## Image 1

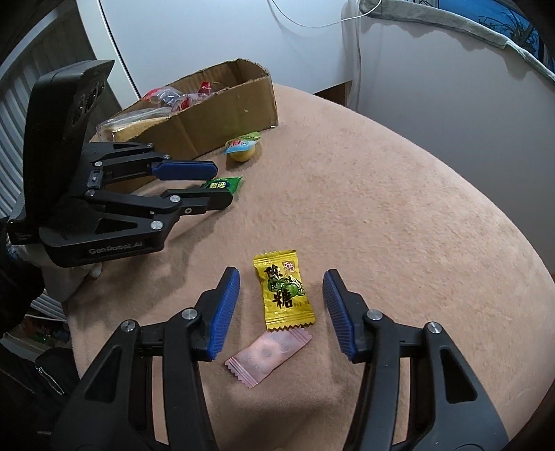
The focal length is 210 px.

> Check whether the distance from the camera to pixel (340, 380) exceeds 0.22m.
no
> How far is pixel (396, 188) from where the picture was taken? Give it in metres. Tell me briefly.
Looks like 0.154m.
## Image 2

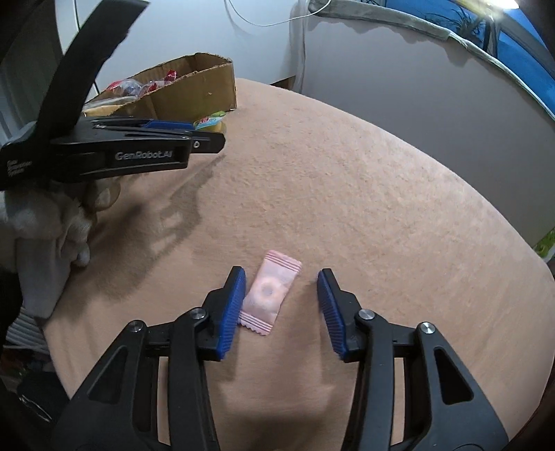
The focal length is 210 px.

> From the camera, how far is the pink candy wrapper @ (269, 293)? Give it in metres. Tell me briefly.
0.115m, roughly.
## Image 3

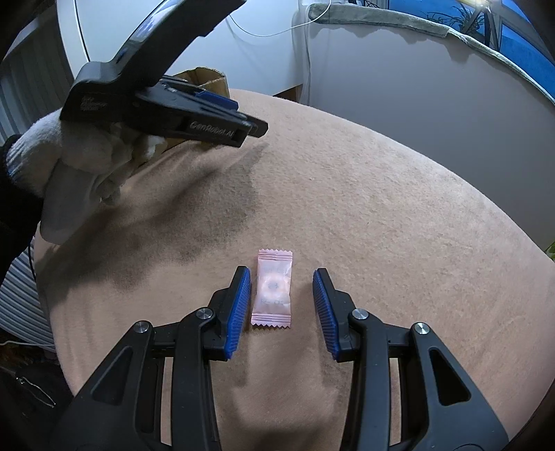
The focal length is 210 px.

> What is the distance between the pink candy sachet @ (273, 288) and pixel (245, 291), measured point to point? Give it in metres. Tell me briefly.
That's roughly 0.019m.
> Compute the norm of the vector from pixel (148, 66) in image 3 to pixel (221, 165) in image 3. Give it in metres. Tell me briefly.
approx 0.129m
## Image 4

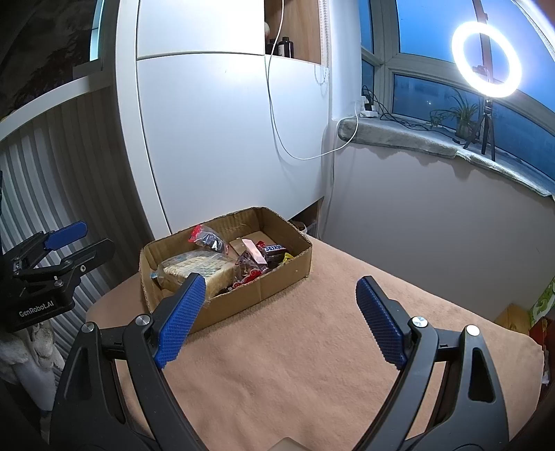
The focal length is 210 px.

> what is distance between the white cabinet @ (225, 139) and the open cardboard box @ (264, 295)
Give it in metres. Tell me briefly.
approx 0.331m
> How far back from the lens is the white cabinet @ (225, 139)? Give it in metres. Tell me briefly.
That's 0.436m.
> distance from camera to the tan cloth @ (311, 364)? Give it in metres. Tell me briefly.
Maybe 0.221m.
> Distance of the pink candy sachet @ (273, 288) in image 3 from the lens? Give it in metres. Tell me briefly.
The camera is 0.120m from the pink candy sachet @ (273, 288) in image 3.
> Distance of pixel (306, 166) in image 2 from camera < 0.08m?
no
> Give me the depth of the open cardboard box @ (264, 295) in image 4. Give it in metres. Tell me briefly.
0.301m or so.
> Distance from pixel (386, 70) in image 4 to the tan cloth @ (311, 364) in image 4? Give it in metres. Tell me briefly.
My estimate is 1.498m.
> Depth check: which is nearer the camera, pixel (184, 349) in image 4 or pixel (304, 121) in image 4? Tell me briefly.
Pixel (184, 349) in image 4 is nearer the lens.
